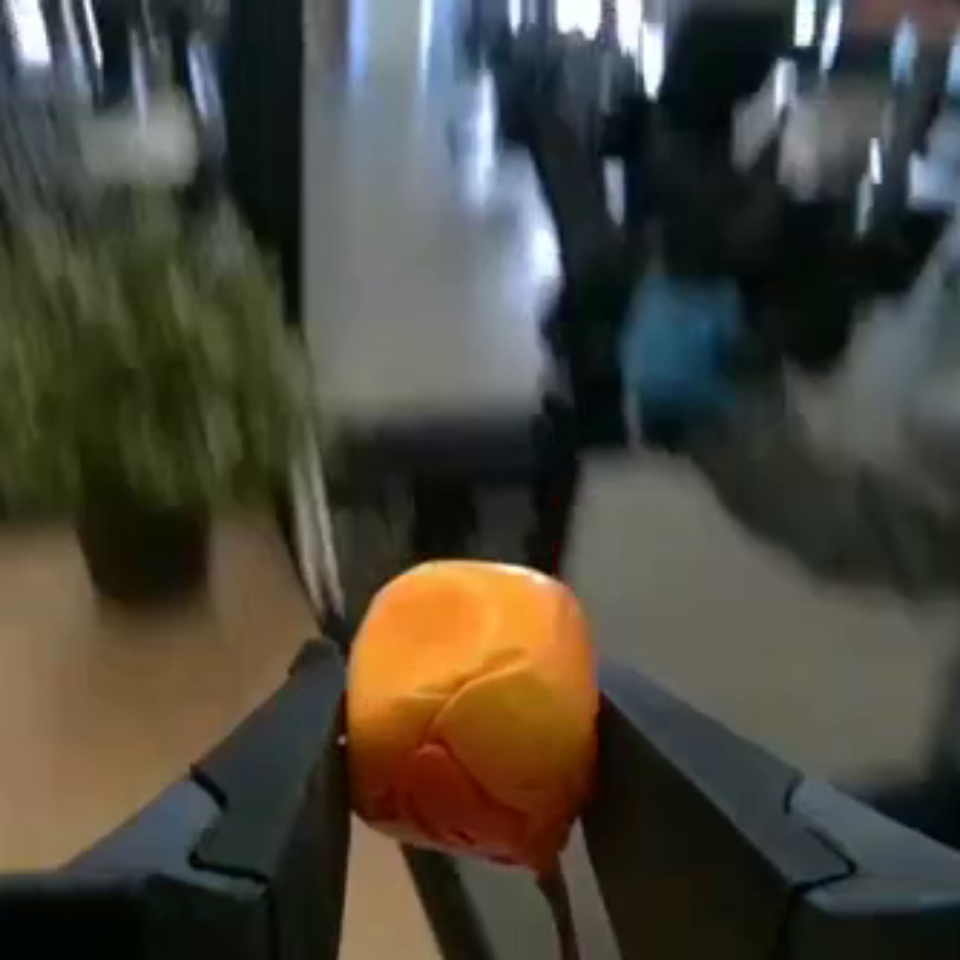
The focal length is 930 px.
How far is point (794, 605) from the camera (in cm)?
198.9
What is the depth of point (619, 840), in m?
0.089
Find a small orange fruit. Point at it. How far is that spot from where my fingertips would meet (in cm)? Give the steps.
Where the fingertips would meet: at (461, 689), depth ≈ 11.0 cm
Small orange fruit: at (472, 714), depth ≈ 8.7 cm
Forward = object depth - fingertip depth = 8.7 - 11.0 = -2.3 cm
Right of the fingertips ≈ -0.1 cm
Down from the fingertips ≈ -0.2 cm
Straight-line distance = √(forward² + right² + down²) = √((-2.3)² + (-0.1)² + (-0.2)²) = 2.3 cm
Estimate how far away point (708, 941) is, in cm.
7.1
